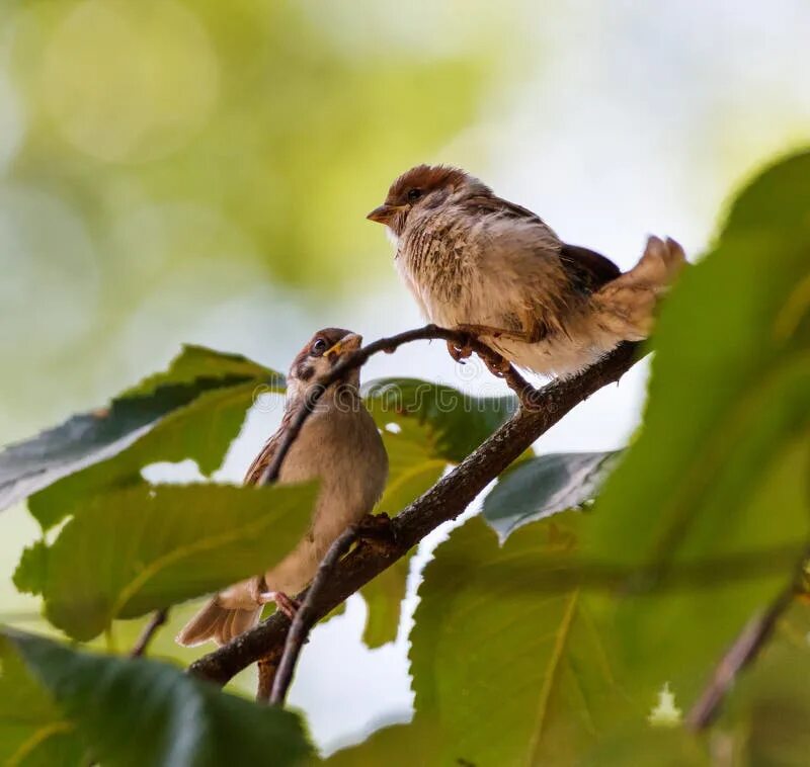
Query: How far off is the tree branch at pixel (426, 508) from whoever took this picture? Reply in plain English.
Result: The camera is 20.1 inches from the tree branch at pixel (426, 508).
